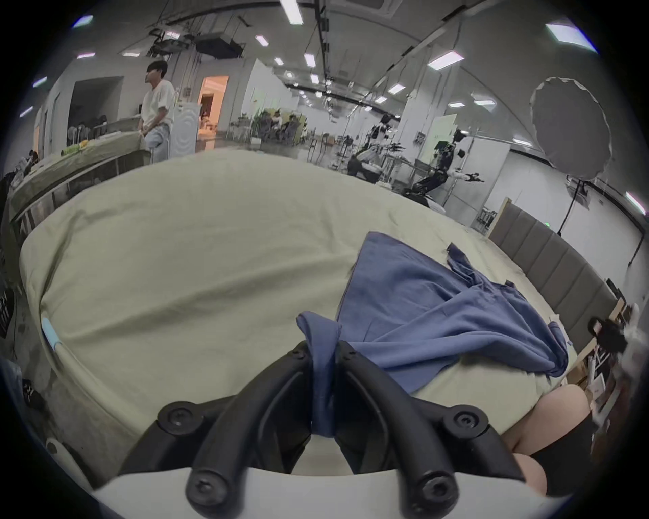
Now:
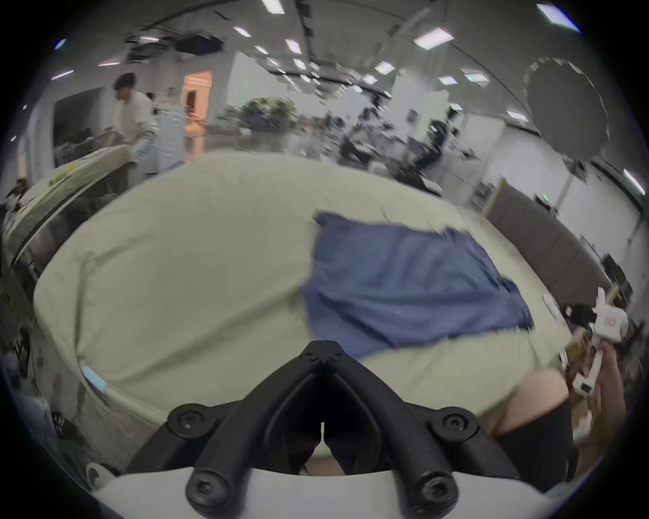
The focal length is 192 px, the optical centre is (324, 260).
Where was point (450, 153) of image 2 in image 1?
[455, 175]
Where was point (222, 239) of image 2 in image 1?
[219, 218]
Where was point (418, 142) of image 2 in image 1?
[424, 164]
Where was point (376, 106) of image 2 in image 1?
[385, 126]
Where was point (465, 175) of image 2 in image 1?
[469, 198]
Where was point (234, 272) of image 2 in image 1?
[225, 250]
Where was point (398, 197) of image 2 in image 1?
[405, 208]
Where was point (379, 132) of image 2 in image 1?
[386, 152]
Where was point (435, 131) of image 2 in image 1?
[441, 152]
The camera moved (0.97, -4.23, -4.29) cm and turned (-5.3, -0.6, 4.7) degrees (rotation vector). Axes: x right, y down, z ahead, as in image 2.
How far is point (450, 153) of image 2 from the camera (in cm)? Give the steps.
Match in image 1: (455, 175)
Lens distortion: too large to triangulate
Depth: about 196.3 cm
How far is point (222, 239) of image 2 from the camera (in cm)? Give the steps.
Match in image 1: (219, 218)
Lens distortion: too large to triangulate
Depth: about 32.0 cm
